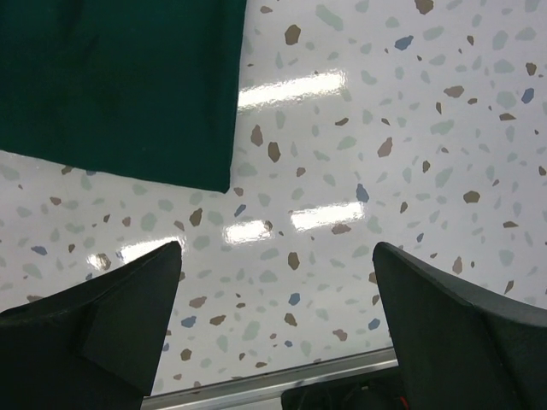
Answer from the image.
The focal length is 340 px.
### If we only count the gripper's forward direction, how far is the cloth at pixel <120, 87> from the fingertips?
212 mm

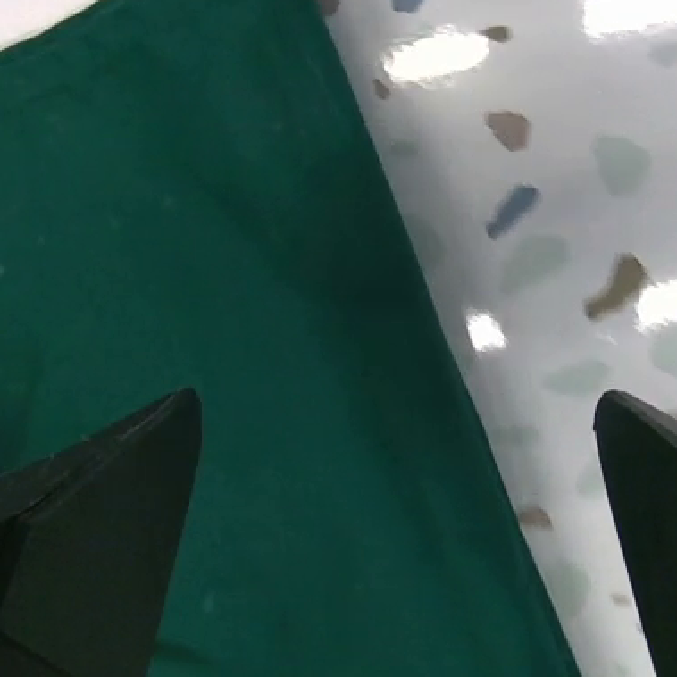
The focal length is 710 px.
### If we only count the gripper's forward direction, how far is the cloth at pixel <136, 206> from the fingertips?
62 mm

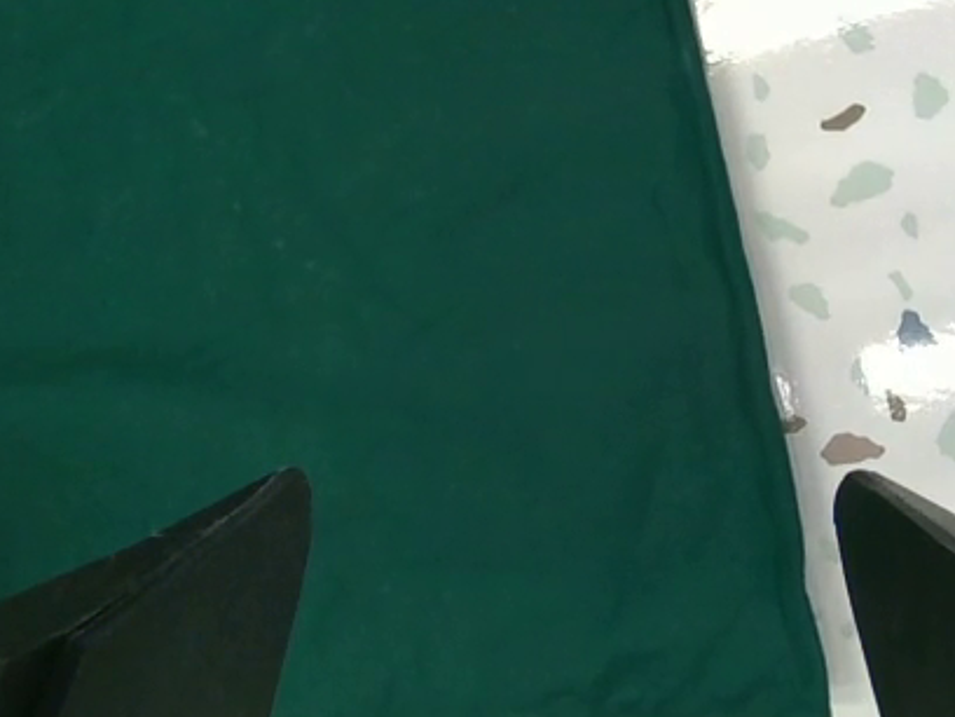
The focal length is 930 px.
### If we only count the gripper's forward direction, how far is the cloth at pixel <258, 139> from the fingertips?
204 mm

